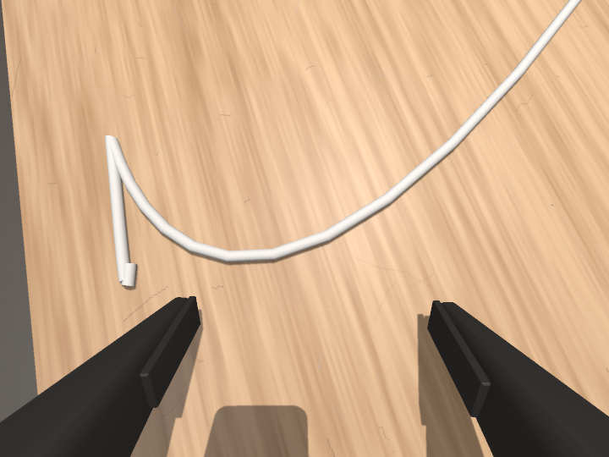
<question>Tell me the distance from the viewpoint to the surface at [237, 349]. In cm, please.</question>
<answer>11.8 centimeters</answer>
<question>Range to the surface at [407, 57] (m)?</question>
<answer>0.149 meters</answer>
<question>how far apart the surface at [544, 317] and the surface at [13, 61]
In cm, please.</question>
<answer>27.7 centimeters</answer>
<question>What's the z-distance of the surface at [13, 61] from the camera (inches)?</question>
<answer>6.0 inches</answer>
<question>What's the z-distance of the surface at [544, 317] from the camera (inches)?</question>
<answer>4.7 inches</answer>
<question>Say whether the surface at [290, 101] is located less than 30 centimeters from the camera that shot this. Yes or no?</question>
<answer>yes</answer>
